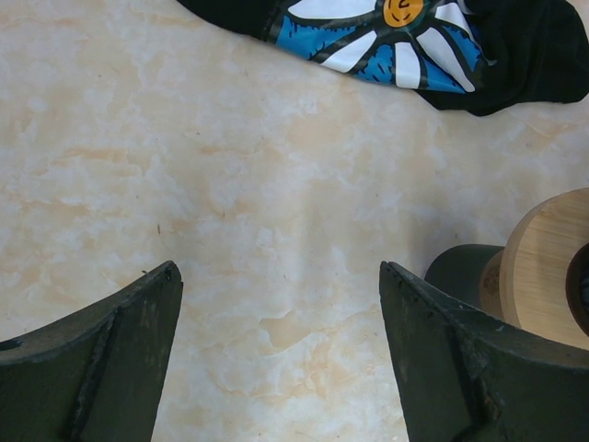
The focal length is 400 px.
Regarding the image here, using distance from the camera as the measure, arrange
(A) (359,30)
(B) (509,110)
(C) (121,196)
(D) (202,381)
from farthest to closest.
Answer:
(B) (509,110) → (A) (359,30) → (C) (121,196) → (D) (202,381)

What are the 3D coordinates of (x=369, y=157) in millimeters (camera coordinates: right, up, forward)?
(69, 59, 370)

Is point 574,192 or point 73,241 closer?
point 574,192

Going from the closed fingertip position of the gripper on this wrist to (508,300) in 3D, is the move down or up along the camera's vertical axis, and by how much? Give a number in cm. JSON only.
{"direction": "down", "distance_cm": 2.3}

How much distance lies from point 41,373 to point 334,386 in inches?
11.70

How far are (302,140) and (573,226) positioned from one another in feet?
0.720

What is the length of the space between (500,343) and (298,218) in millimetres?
278

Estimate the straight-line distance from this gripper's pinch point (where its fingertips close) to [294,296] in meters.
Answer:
0.193

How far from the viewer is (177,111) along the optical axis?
1.169 ft

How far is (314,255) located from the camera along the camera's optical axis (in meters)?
0.346

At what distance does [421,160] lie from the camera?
1.234 feet

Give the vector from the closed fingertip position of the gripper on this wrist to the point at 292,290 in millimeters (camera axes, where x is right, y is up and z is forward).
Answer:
(3, -40, 189)

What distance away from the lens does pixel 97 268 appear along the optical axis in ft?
1.055

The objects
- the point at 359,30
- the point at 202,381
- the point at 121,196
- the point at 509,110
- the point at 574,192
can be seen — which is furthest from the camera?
the point at 509,110

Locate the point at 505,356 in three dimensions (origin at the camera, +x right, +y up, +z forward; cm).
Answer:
(3.5, -2.3, 6.7)

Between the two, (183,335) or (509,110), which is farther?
(509,110)

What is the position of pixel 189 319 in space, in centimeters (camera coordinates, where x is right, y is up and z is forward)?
(-8.7, -8.0, 32.3)

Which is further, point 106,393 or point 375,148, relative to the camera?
point 375,148

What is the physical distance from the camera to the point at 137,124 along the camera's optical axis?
349 mm

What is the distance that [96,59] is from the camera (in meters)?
0.356

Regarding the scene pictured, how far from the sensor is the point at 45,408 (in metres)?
0.063

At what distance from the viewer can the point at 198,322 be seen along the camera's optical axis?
32.3 centimetres

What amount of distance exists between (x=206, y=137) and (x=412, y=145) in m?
0.192

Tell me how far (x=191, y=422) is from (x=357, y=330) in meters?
0.152

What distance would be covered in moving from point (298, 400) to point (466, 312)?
10.16 inches

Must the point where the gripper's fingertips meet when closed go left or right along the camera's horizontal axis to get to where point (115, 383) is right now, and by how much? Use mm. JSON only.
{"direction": "left", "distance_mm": 36}

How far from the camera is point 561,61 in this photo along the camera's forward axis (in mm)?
368
